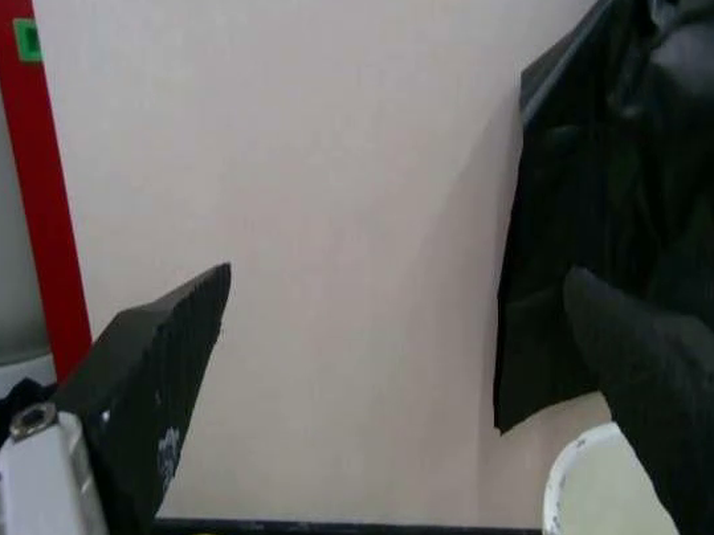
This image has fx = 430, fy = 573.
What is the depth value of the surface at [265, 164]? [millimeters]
453mm

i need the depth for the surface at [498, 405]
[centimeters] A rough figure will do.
44cm

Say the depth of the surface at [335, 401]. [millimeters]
519mm

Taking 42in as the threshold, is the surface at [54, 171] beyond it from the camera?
No

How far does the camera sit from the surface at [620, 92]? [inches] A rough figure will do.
15in

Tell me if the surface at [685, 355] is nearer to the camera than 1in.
No

